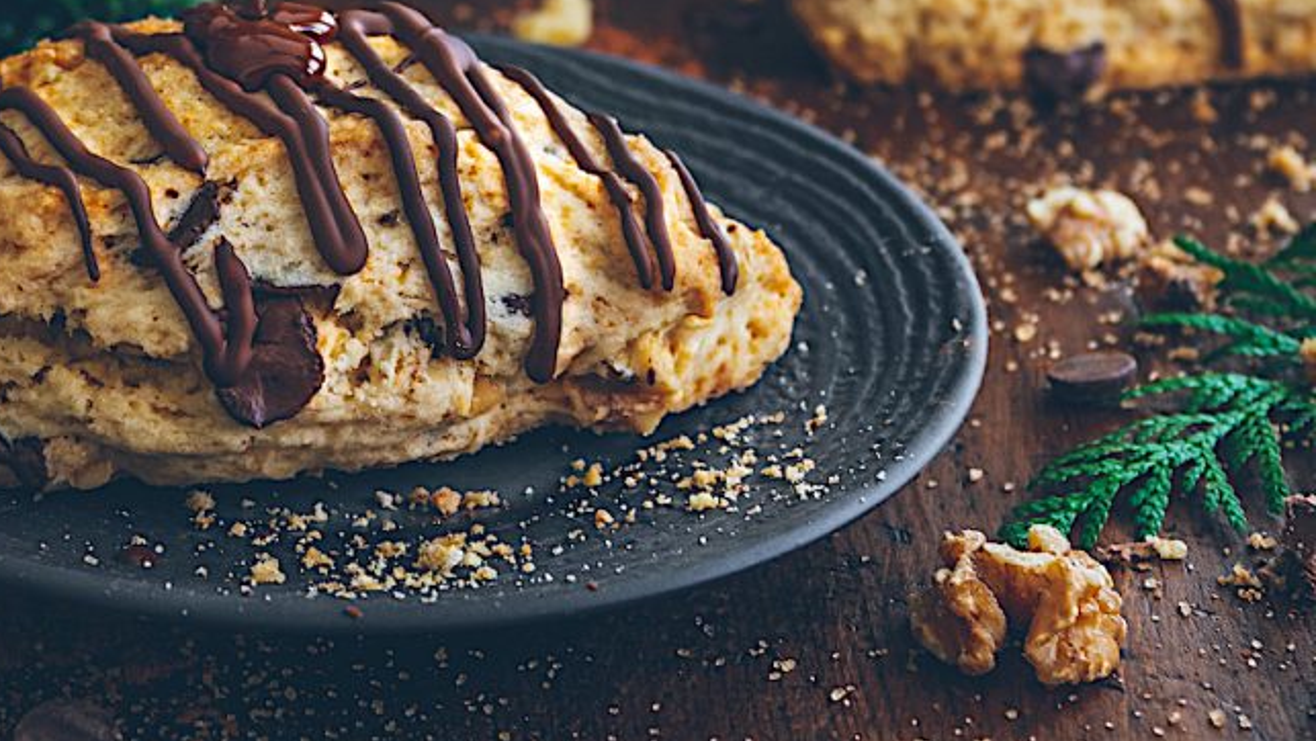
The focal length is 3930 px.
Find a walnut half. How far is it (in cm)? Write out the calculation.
Location: (1024, 602)
Edge pixels: (919, 590), (1124, 625)
Span in the image = sqrt((1124 - 919)^2 + (625 - 590)^2) = 208 px
True span ≈ 2.5 cm
Distance = focal length * true span / span in the image = 3930 * 2.5 / 208 = 47.2 cm
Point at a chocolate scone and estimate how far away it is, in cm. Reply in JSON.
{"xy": [281, 256], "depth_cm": 49.0}
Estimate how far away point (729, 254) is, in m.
0.50
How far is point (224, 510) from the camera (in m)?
0.48
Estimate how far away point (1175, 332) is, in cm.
53.4
